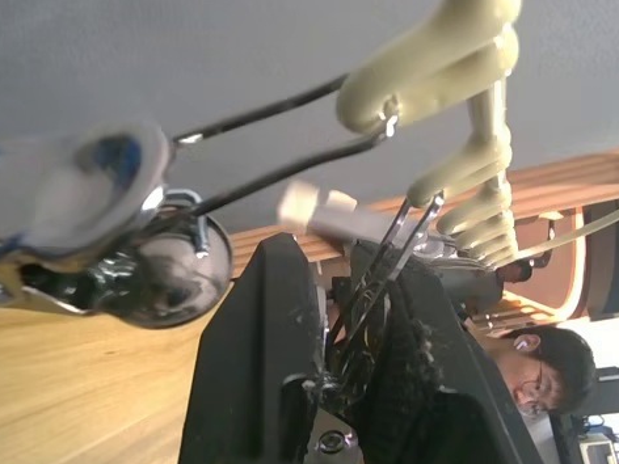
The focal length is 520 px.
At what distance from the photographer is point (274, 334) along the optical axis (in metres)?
0.07

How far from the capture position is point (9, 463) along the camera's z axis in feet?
1.00

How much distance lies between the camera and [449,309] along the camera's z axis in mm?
77

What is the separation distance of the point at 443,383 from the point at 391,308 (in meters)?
0.01

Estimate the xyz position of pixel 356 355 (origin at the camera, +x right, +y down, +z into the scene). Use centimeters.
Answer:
(0.7, 1.9, 8.1)

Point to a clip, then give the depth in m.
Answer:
(373, 291), 0.081 m

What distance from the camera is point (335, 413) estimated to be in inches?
3.25

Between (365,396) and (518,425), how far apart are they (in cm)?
2.1

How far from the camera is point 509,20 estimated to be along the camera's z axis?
78 millimetres

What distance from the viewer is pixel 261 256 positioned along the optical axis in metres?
0.08

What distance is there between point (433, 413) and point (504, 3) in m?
0.06

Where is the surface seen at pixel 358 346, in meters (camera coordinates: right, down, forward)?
(0.008, 0.018, 0.081)

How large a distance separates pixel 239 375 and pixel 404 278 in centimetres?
3.0

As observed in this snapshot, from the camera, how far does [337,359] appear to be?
0.08 meters

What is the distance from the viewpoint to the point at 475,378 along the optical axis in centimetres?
6.6
